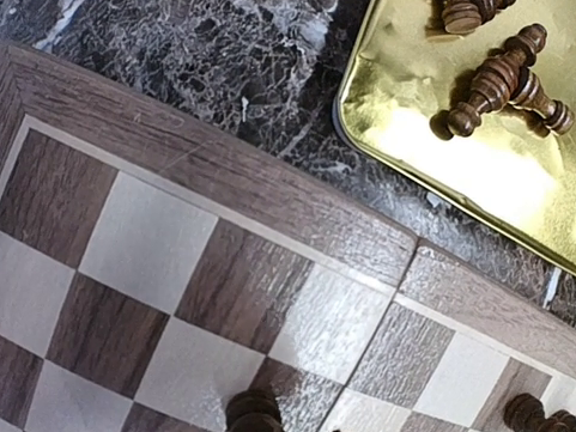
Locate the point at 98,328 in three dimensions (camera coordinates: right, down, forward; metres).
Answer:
(-0.053, 0.032, 0.105)

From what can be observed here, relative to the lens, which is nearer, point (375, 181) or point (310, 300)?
point (310, 300)

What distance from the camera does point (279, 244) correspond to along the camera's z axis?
113 mm

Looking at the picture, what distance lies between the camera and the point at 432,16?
0.15 m

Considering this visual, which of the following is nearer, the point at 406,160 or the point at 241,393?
the point at 241,393

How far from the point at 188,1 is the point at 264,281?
0.340ft

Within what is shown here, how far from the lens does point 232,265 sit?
111 millimetres

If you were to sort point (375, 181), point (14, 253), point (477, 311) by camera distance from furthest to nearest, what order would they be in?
1. point (375, 181)
2. point (477, 311)
3. point (14, 253)

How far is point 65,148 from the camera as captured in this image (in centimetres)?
10.0

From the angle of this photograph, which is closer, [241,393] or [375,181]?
[241,393]

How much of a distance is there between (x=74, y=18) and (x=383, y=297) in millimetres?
147

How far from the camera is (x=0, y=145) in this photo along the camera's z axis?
0.314 ft

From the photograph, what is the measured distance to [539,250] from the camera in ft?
0.50

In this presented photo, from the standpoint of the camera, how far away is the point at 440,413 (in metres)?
0.13

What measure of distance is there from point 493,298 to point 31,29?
19.5cm

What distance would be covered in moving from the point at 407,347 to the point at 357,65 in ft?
0.32

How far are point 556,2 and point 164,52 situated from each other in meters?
0.18

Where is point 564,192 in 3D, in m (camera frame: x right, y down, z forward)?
(0.125, -0.012, 0.157)

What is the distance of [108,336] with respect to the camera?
4.15 inches

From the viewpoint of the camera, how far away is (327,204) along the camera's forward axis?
115mm

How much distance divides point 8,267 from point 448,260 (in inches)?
5.25

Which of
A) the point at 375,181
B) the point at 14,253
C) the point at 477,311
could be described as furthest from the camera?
the point at 375,181

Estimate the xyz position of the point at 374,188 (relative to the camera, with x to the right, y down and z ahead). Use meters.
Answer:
(0.031, -0.010, 0.147)
